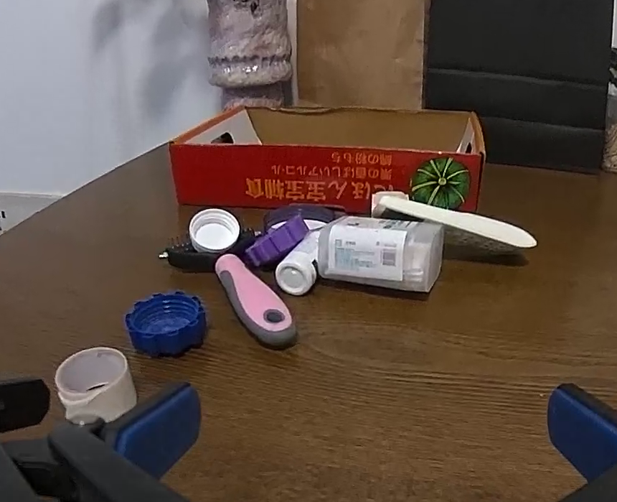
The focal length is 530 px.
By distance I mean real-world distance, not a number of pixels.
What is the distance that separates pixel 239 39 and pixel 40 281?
0.47m

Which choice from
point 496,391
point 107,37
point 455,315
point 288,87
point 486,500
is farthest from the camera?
point 107,37

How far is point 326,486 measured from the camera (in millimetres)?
233

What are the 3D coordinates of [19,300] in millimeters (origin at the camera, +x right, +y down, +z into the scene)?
(-248, 40, 405)

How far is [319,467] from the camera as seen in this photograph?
24.3cm

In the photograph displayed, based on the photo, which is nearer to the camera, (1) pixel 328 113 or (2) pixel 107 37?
(1) pixel 328 113

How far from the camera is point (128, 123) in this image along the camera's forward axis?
1008mm

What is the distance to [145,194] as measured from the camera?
623mm

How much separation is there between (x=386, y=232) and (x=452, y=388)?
125mm

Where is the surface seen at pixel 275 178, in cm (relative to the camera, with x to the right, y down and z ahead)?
(-3.4, -7.3, 53.8)

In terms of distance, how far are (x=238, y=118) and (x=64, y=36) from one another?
56.0cm

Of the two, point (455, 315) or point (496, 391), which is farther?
point (455, 315)

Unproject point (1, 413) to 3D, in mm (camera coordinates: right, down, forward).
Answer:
(-112, 57, 163)

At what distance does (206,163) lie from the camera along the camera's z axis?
549 millimetres

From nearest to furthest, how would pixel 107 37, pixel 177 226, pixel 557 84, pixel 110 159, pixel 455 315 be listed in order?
pixel 455 315, pixel 177 226, pixel 557 84, pixel 107 37, pixel 110 159

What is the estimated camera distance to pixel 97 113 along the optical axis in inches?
40.22

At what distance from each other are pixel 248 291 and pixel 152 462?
25.9 cm

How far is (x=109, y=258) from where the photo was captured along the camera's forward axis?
1.539ft

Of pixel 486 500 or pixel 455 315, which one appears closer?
pixel 486 500

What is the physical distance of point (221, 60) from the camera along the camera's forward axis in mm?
760

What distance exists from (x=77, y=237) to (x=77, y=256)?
0.05 metres

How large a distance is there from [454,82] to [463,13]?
9.8 cm

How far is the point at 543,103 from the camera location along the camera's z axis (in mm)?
650
